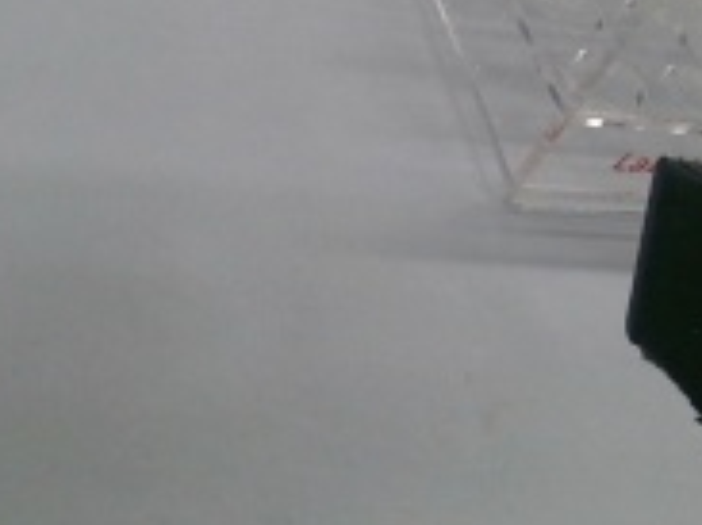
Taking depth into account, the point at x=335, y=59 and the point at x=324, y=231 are 0.062 m apart.
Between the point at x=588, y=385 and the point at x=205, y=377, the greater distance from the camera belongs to the point at x=588, y=385.
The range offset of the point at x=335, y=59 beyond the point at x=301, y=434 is 0.068 m.
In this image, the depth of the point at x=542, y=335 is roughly 0.198 m.
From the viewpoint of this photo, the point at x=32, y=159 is 0.181 m away.
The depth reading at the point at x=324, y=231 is 0.196 m.
